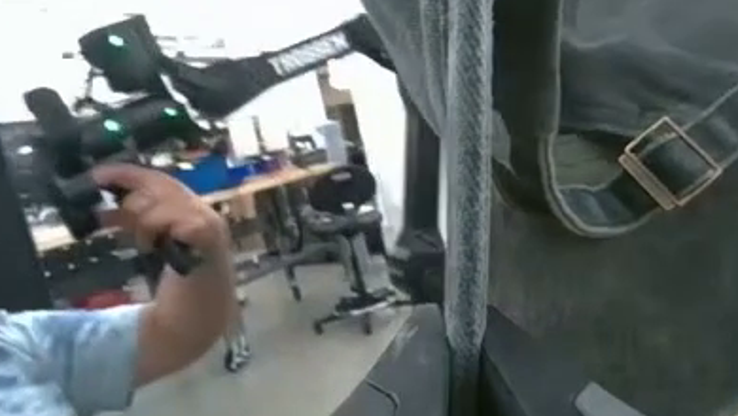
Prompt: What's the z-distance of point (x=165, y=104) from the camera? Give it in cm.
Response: 60.1 centimetres or so.

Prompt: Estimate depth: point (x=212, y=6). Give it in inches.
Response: 189.6 inches.

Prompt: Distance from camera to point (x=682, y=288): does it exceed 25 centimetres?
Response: no

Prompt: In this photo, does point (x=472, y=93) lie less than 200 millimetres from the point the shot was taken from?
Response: yes

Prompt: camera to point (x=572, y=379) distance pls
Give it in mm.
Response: Around 74 millimetres.

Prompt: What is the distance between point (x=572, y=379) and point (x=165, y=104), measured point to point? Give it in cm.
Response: That's roughly 58.3 centimetres.

